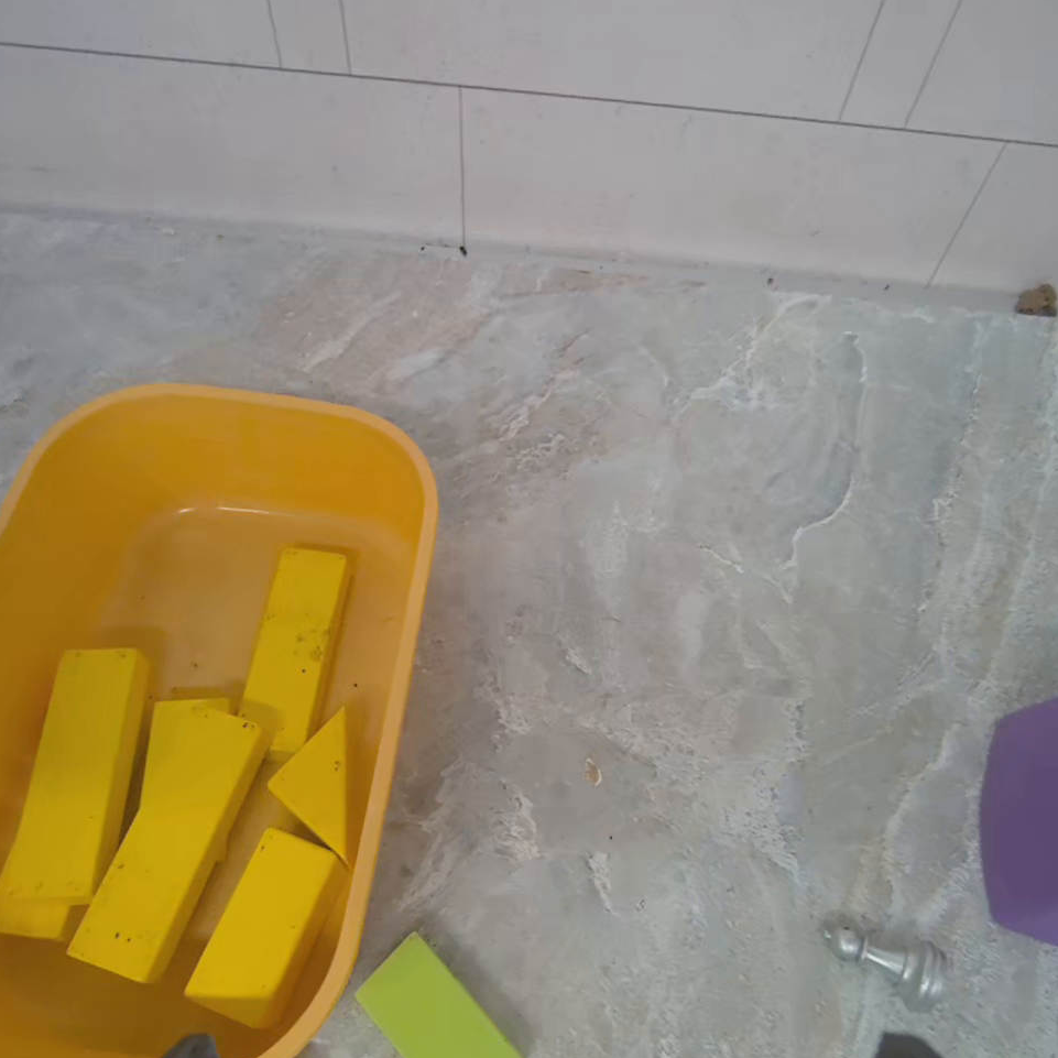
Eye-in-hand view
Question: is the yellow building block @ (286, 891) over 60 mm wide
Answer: No.

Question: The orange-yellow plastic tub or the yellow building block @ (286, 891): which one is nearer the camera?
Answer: The yellow building block.

